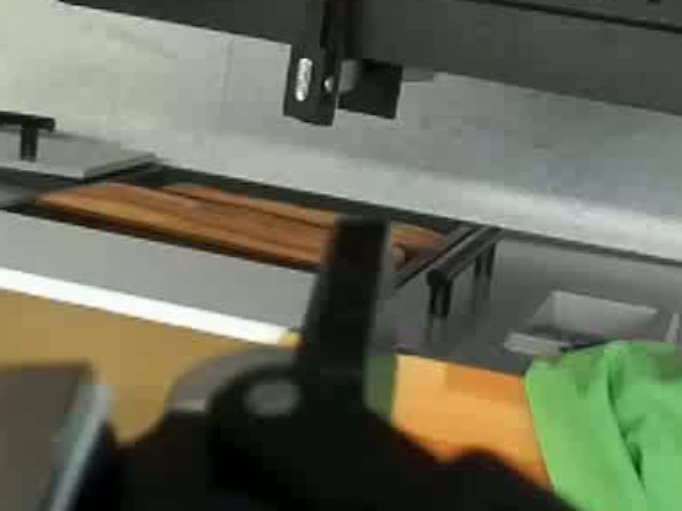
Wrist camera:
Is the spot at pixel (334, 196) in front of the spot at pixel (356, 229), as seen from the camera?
No.
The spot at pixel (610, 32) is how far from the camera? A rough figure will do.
0.58 m.
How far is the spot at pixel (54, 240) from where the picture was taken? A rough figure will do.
0.98 m.
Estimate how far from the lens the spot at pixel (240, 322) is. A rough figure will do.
0.84 m.
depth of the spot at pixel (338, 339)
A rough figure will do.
0.13 m.
